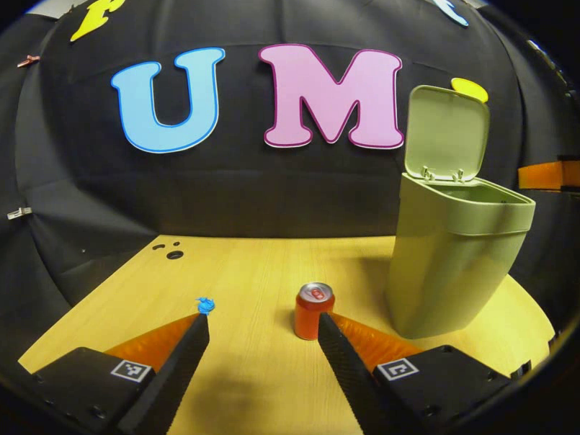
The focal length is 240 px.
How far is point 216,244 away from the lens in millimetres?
695

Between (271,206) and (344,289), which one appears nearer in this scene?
(344,289)

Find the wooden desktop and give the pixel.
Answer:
(248, 396)

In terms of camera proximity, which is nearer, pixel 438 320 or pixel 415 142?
pixel 438 320

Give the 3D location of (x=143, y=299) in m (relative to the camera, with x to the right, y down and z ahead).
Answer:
(-0.330, 0.219, 0.422)

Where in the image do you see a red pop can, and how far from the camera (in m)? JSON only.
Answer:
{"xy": [313, 310], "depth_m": 0.328}

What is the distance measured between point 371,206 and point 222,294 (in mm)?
479

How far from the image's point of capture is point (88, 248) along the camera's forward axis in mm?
592

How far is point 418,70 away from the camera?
0.433m

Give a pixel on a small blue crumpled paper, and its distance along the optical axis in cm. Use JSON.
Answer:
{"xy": [205, 305], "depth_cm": 42.7}

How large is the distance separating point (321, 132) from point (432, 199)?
14.27 inches

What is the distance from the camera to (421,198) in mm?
297

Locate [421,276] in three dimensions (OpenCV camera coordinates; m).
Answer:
(0.202, 0.099, 0.298)

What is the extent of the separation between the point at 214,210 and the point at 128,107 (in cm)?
44.2

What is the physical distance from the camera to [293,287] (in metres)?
0.509

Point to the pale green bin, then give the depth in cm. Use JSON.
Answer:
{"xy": [450, 266], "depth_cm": 24.5}

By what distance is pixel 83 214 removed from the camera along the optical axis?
557 millimetres

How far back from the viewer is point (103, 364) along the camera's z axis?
0.052m

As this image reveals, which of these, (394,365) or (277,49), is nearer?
(394,365)

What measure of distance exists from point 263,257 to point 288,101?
1.549 feet

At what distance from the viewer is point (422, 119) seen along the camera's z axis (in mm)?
341
